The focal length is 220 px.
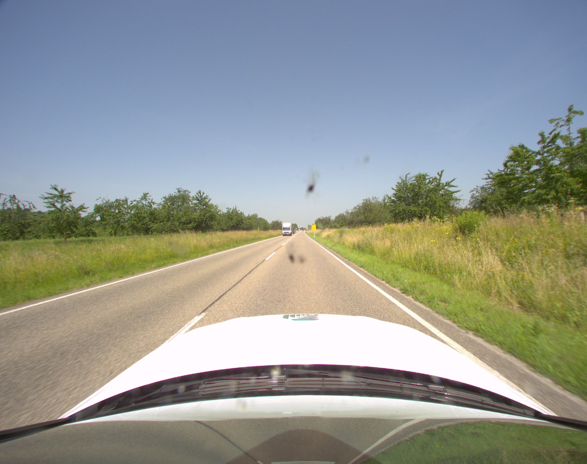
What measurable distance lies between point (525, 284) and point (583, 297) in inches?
44.4

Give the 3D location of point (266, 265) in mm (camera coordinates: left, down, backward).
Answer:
(1380, 1526, -9641)

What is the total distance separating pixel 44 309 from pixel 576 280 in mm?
10449

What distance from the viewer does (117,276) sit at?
751cm

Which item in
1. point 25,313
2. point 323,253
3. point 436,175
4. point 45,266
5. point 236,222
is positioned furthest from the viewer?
point 236,222

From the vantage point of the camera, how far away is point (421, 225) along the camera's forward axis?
1235 centimetres

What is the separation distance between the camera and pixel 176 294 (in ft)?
17.6

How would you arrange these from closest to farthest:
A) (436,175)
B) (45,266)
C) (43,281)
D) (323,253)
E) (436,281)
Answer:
(436,281) → (43,281) → (45,266) → (323,253) → (436,175)

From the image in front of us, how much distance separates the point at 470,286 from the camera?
234 inches

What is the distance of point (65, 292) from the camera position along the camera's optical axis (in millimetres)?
5702

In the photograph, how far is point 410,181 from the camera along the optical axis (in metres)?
28.3

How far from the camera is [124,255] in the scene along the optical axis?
11.2m

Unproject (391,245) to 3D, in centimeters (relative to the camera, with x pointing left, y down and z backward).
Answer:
(-442, 67, -1035)

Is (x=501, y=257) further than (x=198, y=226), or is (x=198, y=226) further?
(x=198, y=226)

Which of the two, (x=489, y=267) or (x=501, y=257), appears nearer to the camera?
(x=489, y=267)

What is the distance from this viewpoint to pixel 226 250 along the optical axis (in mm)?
17028

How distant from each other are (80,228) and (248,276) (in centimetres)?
1827

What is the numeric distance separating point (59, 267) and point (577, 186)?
2429cm

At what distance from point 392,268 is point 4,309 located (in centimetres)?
1008

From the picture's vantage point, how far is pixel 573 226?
5.46 m

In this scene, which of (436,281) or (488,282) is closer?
(488,282)

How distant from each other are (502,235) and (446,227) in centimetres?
238

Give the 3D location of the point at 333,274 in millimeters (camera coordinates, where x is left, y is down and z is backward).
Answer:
(-1253, 1491, -7650)
